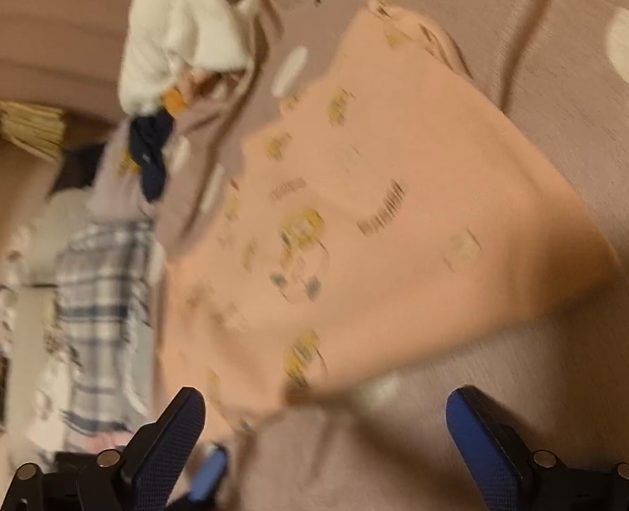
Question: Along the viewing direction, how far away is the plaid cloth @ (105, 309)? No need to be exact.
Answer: around 66 centimeters

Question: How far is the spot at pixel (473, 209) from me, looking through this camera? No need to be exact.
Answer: around 10 centimeters

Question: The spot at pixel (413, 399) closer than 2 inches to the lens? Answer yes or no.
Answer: no

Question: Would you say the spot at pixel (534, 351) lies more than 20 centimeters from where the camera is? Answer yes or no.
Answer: no

